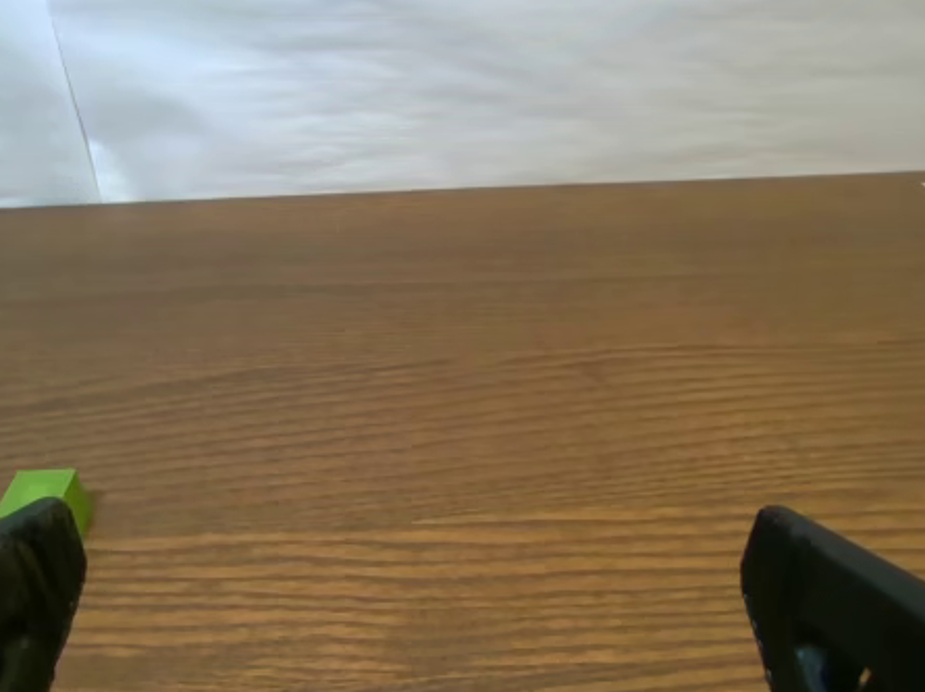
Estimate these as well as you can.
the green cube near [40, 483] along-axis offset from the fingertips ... 16.0cm
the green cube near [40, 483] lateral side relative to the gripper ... left
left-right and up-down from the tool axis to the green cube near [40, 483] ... left: 16.9cm, then down: 13.1cm
